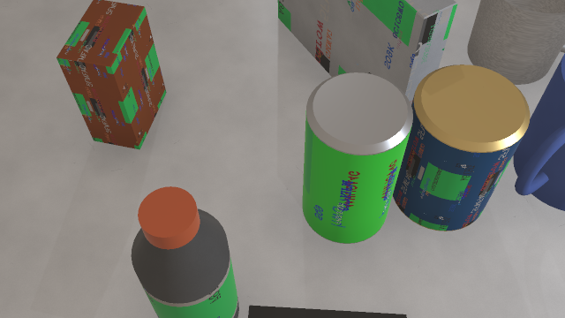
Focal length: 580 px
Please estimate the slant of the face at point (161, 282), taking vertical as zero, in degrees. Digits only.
28
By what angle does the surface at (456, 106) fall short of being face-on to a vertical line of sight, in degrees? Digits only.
0
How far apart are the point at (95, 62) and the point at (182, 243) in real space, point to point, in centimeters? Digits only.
17.8
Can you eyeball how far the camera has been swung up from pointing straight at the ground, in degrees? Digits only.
35
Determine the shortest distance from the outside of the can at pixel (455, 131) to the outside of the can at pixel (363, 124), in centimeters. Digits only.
0.6
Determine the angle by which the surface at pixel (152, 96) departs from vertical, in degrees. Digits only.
0
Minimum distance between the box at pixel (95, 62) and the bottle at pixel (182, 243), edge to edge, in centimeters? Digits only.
12.5
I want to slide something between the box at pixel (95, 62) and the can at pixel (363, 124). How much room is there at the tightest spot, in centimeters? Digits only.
14.5
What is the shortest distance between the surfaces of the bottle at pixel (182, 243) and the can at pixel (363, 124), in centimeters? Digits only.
7.4
